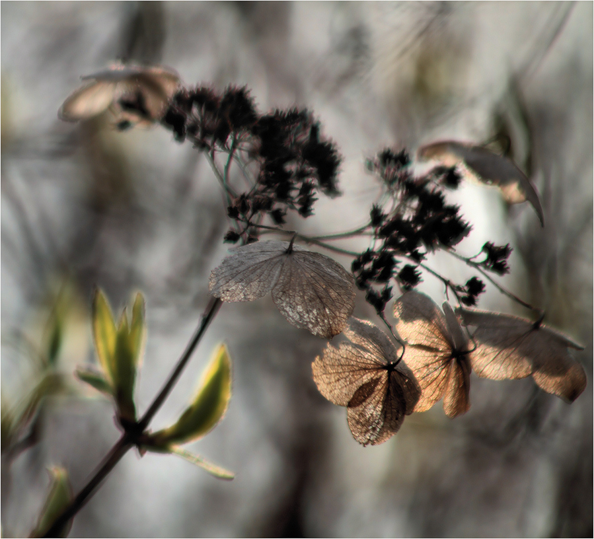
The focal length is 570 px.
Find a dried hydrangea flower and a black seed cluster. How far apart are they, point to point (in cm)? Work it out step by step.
Dried hydrangea flower: pixel (289, 285), depth ≈ 9.7 cm
Black seed cluster: pixel (262, 146), depth ≈ 12.7 cm
Difference across the image ≈ 3.1 cm
Depth difference = 12.7 − 9.7 = 3.0 cm
Distance = √(difference across the image² + depth difference²) = √(3.1² + 3.0²) = 4.3 cm
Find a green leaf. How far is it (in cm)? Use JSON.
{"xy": [124, 371], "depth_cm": 12.3}
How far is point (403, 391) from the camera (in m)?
0.10
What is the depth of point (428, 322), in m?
0.11
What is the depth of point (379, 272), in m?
0.11
